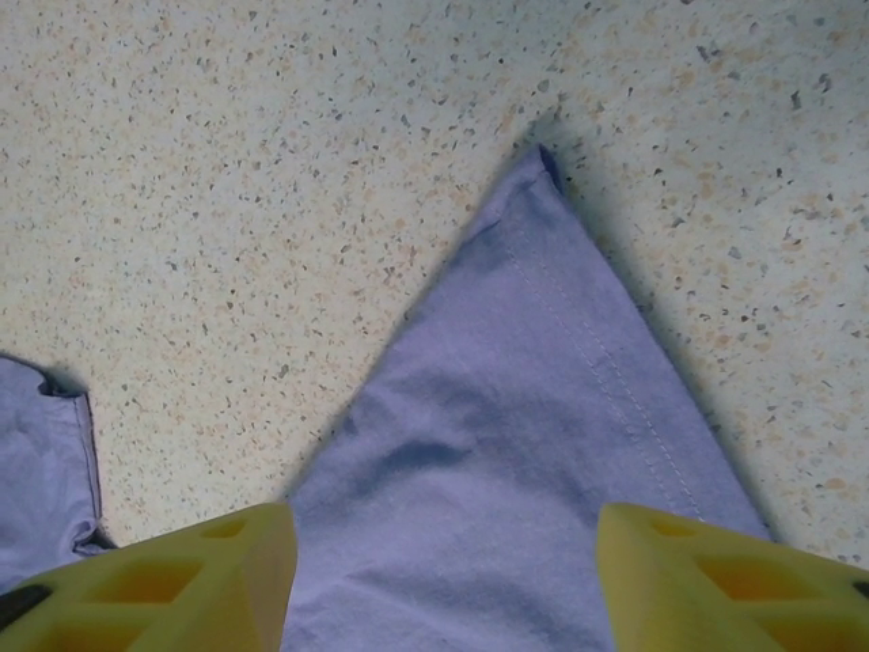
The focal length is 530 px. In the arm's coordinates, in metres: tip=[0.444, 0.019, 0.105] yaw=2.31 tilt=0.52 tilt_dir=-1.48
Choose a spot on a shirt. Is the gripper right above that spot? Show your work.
Shirt: pixel (530, 409)
Where the gripper would land: (559, 395)
Error right in the image ≈ -0.010 m
Error up in the image ≈ -0.006 m
Image right, in the arm's axes = (cos(yaw), sin(yaw)) = (cos(2.31), sin(2.31)) = (-0.674, 0.739)
Image up, in the arm's axes = (-sin(yaw), cos(yaw)) = (-0.739, -0.674)
Move = error right × image right + error up × image up = -0.010 × (-0.674, 0.739) + (-0.006) × (-0.739, -0.674) = (0.011, -0.003) m
Goal = tip + move = (0.444, 0.019) + (0.011, -0.003) = (0.455, 0.016) m
Distance to move = √(0.011² + (-0.003)²) = 0.011 m
Lined up (within 0.02 m)? 0.011 < 0.02, so yes
